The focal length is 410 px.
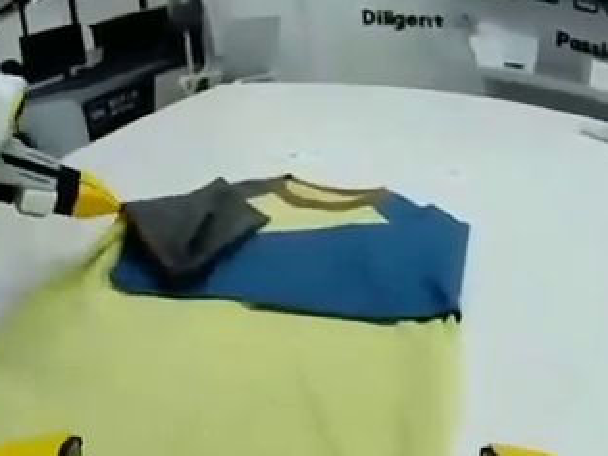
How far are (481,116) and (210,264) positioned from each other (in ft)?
2.320

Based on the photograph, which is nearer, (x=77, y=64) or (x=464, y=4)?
(x=464, y=4)

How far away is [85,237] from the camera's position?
41.4 cm

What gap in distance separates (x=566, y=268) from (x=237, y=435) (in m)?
0.323

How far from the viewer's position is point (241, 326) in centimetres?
28.5

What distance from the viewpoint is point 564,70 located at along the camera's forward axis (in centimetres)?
211.5

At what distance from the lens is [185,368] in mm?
251

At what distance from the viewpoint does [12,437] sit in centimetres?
18.9

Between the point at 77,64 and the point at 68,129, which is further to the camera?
the point at 77,64

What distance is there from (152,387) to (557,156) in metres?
0.681

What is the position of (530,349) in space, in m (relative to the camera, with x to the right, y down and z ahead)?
(0.164, 0.083, 0.250)

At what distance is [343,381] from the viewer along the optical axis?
9.40 inches

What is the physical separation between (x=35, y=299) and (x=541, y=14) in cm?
285.0

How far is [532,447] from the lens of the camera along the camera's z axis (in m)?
0.183

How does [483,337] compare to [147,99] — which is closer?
[483,337]

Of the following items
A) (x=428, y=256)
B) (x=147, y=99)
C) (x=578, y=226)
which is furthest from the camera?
(x=147, y=99)

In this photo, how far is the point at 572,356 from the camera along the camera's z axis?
0.238 meters

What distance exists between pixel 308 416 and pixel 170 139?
63.0cm

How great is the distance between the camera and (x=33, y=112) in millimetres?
1988

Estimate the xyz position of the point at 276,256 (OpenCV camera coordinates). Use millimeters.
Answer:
(-24, 25, 357)

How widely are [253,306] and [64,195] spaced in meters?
0.187

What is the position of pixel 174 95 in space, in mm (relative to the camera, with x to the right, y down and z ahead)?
(-801, -851, 2376)

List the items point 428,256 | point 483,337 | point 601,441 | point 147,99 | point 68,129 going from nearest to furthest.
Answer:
point 601,441 → point 483,337 → point 428,256 → point 68,129 → point 147,99
